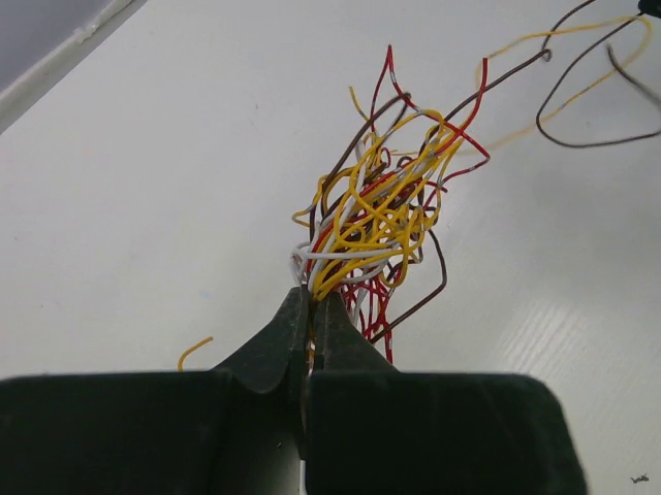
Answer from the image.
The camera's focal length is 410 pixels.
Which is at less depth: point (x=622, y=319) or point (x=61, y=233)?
Point (x=622, y=319).
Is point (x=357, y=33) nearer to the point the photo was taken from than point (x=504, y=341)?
No.
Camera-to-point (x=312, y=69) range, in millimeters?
Around 407 mm.
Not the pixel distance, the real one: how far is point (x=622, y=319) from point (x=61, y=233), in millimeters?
Around 490 mm.
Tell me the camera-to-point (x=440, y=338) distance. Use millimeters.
Around 323 mm.
